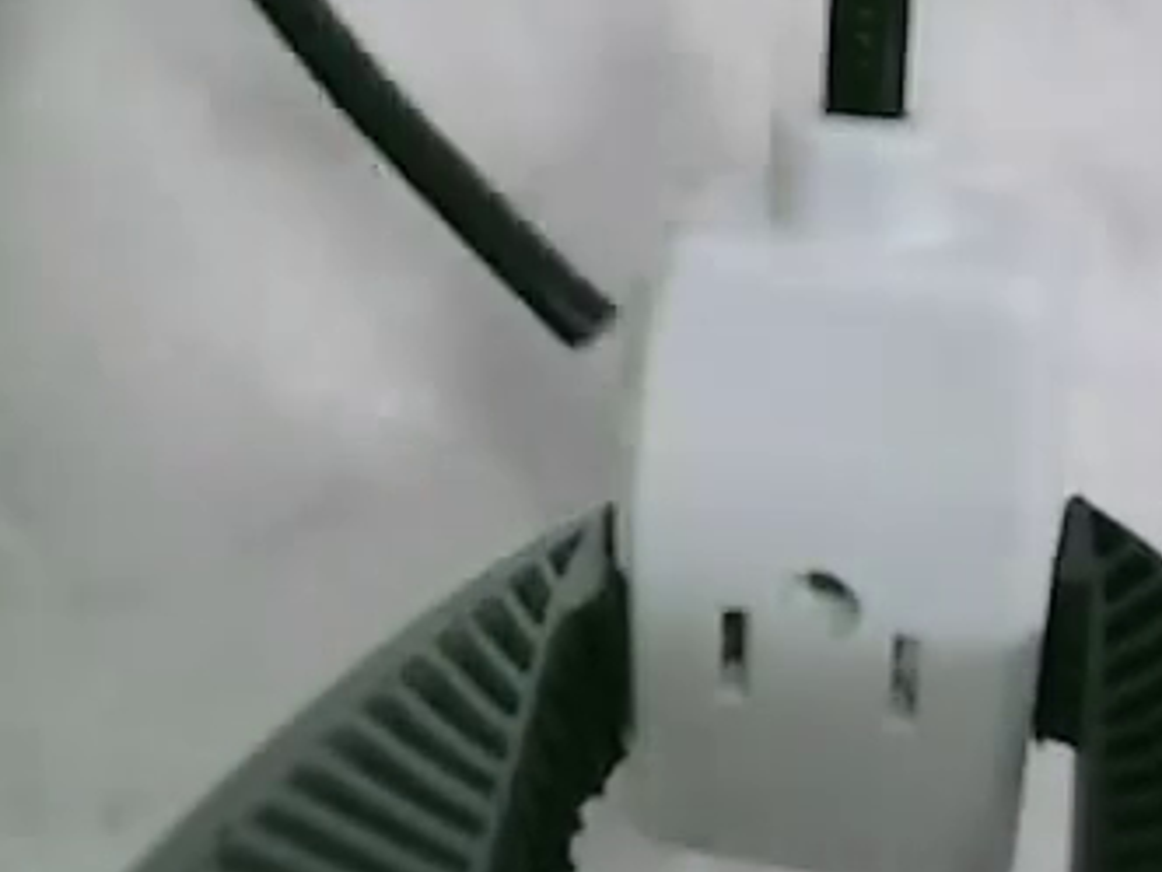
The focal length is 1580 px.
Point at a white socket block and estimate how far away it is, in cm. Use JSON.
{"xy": [845, 502], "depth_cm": 10.3}
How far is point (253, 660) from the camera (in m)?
0.160
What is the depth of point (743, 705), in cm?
10.8
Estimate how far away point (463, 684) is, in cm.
10.3
